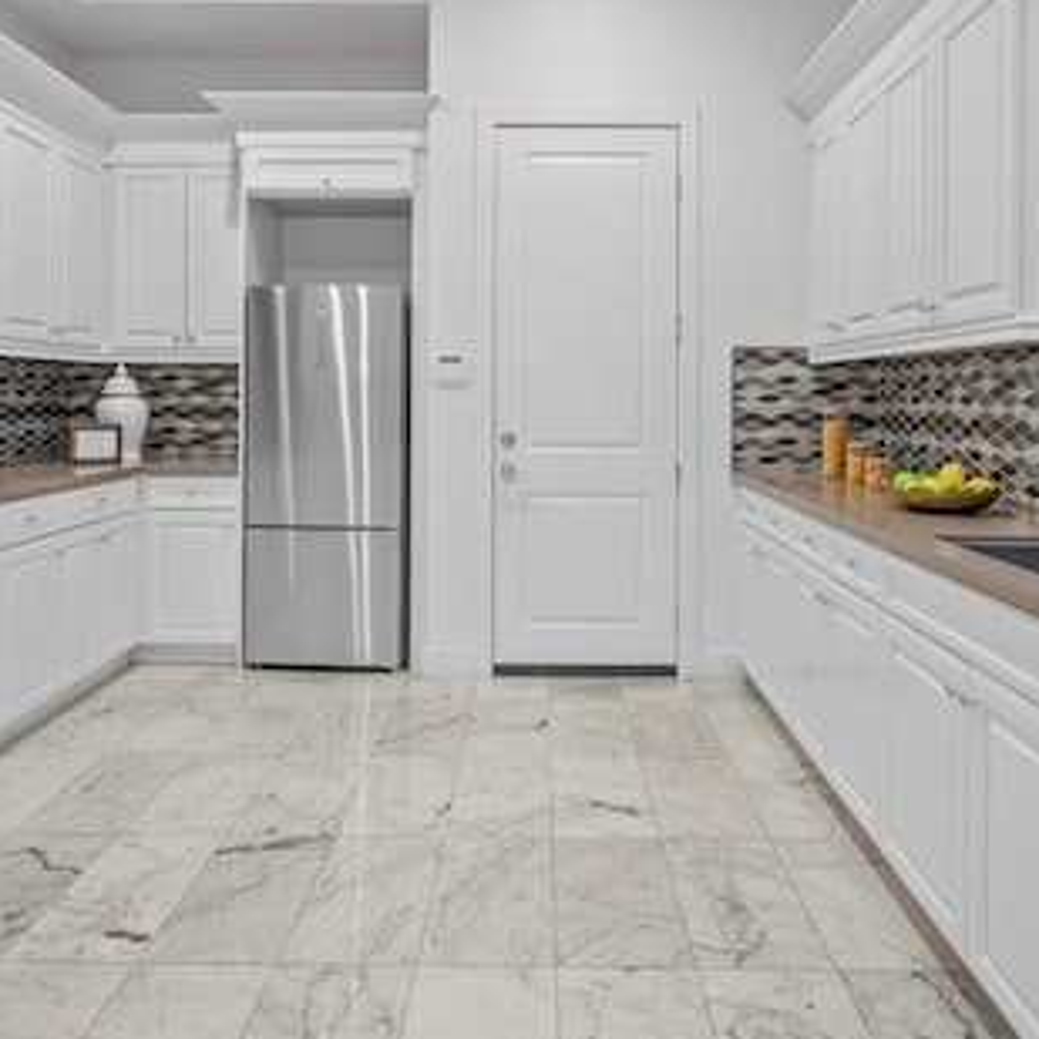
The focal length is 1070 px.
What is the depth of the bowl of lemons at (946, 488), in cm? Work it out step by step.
Edges: (891, 487), (1001, 488)
Actual span: about 31.4 cm
Span in pixels = sqrt((1001 - 891)^2 + (488 - 487)^2) = 110 px
Depth = focal length * actual span / span in pixels = 1070 * 31.4 / 110 = 305.4 cm
